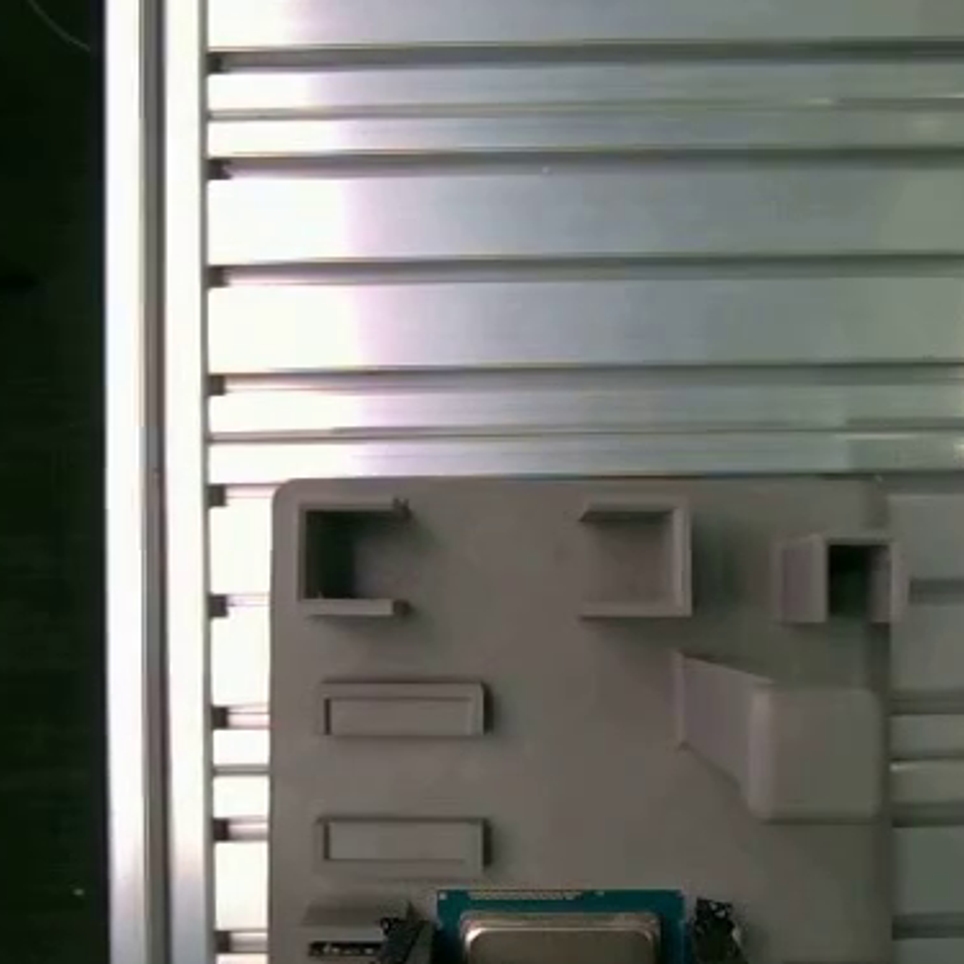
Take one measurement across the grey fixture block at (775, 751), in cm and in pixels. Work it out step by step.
Real span: about 2.8 cm
Endpoints: (764, 818), (787, 689)
Apparent span = sqrt((787 - 764)^2 + (818 - 689)^2) = 131 px
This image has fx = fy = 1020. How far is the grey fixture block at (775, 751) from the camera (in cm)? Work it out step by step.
Depth = focal length * real span / apparent span = 1020 * 2.8 / 131 = 21.8 cm
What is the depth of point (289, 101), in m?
0.37
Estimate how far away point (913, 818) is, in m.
0.36
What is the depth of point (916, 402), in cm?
36.7
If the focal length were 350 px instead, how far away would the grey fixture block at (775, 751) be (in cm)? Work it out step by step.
Depth = focal length * real span / apparent span = 350 * 2.8 / 131 = 7.5 cm
